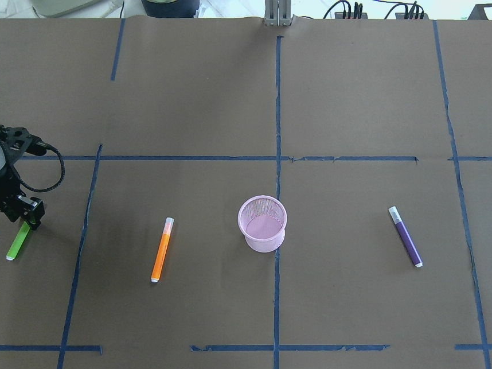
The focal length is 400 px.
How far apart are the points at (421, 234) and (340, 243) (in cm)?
17.0
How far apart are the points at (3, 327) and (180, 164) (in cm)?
46.1
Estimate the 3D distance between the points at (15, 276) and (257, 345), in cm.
50.3
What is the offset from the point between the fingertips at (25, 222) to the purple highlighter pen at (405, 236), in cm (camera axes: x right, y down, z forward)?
78.5, 2.9, -0.5
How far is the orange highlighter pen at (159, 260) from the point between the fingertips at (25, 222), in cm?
29.8
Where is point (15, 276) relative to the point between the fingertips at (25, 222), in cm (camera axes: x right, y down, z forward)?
0.1, 10.6, -3.3
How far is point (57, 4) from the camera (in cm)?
113.1
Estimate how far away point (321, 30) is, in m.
1.028
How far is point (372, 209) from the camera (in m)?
0.858
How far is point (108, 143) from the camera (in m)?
0.903
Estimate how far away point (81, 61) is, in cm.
98.2
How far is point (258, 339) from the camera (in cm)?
76.3
